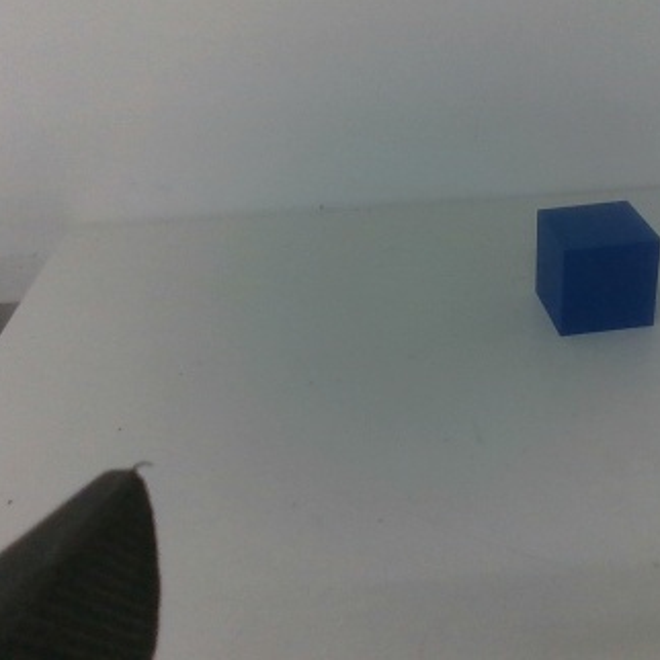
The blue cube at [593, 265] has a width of 6 centimetres.
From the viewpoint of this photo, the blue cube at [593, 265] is 46 centimetres away.
